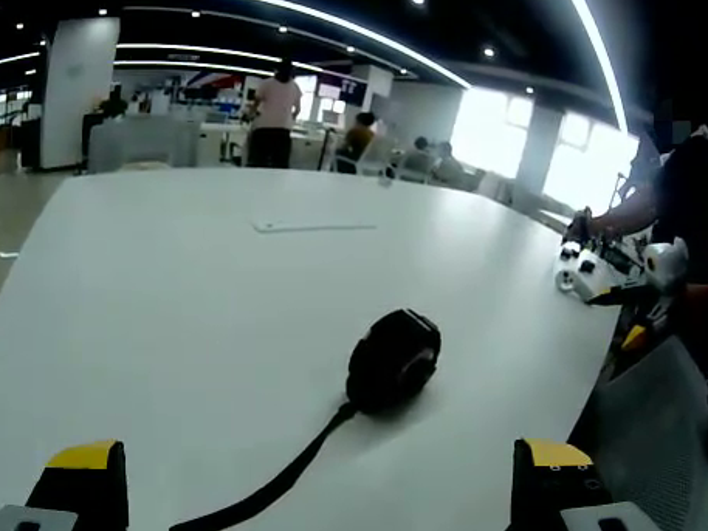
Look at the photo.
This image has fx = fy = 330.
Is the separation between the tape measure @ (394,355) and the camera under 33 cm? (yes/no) Yes
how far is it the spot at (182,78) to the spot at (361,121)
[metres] My estimate is 4.248 m.
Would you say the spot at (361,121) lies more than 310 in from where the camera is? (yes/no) No
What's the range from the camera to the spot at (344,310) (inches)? Estimated at 16.8 in.
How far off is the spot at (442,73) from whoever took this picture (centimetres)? Roughly 520.1 cm from the viewpoint.
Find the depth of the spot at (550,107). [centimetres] That's 425.5 cm.
